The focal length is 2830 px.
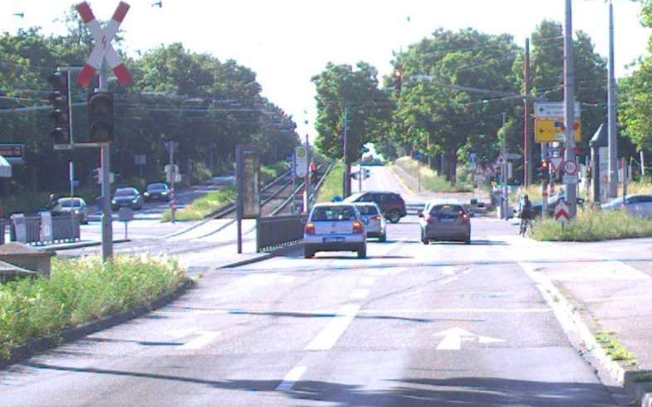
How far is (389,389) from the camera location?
2277 centimetres

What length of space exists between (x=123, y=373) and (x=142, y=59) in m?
17.3

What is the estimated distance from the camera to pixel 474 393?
22252mm

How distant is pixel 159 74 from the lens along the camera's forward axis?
4153cm

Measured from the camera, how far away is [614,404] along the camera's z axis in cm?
2096

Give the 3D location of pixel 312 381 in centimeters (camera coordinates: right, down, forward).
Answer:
(-11, 148, 2366)

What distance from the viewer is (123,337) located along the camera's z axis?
101 ft

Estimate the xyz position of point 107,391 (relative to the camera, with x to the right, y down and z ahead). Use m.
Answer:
(-1.72, 1.48, 22.45)

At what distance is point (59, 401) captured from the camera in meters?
21.6

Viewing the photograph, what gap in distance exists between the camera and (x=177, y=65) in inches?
1649

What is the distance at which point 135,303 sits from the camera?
34873 mm

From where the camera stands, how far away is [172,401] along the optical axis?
21.4m

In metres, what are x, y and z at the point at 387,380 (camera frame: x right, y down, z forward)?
(0.52, 1.49, 23.83)
